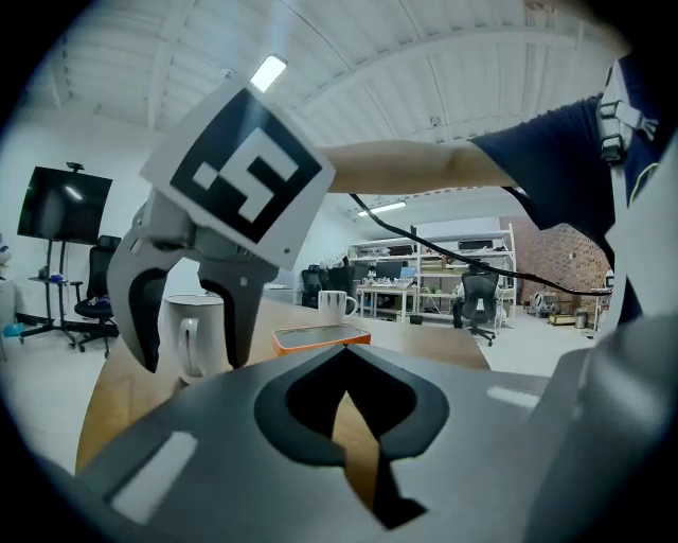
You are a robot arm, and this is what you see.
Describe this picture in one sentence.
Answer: A wide-angle view of a workshop-like room shows a gripper with a black and white square marker held over a wooden table with mugs and an orange-edged flat object, with shelves and office chairs in the background.
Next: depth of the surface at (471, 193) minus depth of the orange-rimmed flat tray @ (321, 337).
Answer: It's 268.8 centimetres farther away.
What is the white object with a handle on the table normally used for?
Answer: It is normally used for drinking hot drinks such as coffee or tea.
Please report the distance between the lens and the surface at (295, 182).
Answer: That's 9.7 centimetres.
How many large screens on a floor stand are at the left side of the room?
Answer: Just one.
